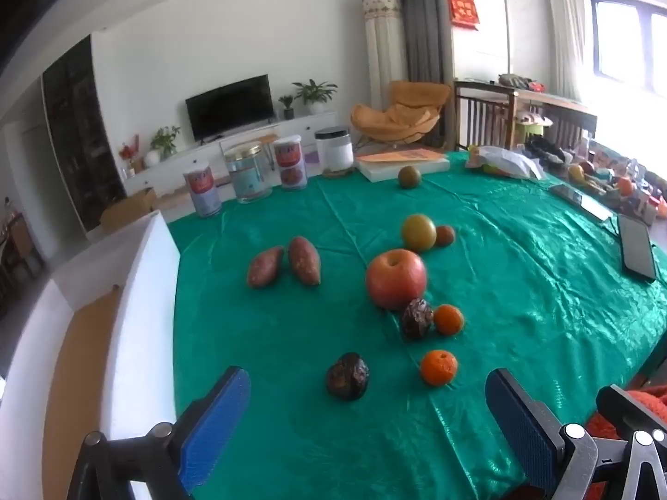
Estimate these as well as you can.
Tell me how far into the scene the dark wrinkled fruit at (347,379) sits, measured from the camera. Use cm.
23.2

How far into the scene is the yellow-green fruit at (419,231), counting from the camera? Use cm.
37.3

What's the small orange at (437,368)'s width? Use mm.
34

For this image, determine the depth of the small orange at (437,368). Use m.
0.234

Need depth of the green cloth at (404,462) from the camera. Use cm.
19.6

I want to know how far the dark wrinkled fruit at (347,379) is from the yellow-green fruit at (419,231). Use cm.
22.5

